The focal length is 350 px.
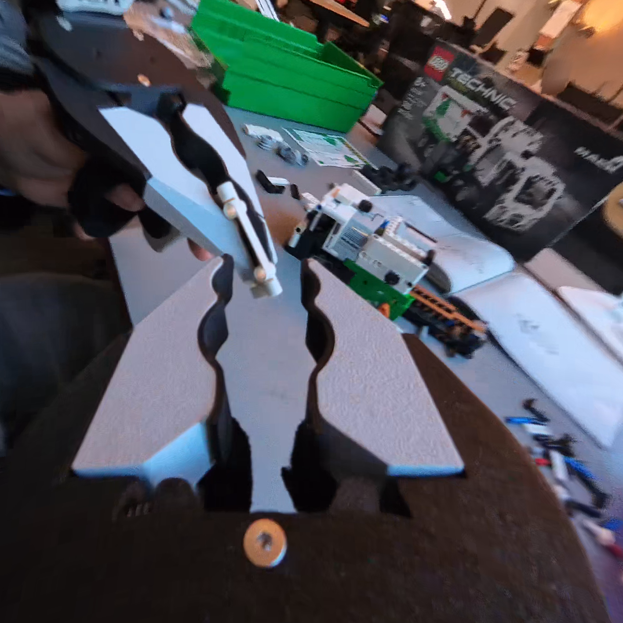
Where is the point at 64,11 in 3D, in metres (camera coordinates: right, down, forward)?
(-0.122, -0.148, 0.155)

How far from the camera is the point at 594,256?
4.451ft

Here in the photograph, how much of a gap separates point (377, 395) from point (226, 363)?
178mm

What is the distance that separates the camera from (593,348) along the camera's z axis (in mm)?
492

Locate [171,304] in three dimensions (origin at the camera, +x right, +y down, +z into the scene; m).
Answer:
(-0.042, -0.002, 0.101)

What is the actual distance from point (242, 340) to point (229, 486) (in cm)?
10.0

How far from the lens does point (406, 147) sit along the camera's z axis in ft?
2.240

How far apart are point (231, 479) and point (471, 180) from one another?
0.618 m

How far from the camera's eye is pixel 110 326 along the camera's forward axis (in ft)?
1.228

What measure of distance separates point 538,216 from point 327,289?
1.953 feet

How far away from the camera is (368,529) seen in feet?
0.175

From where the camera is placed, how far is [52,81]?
5.48 inches

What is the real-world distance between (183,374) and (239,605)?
4.6 cm

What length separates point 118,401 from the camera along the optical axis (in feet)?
0.235

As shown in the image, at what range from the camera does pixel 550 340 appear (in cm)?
45.4

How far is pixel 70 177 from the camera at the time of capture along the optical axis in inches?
7.46

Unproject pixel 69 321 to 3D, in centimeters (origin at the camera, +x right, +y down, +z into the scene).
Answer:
(-26.1, 1.0, 35.0)
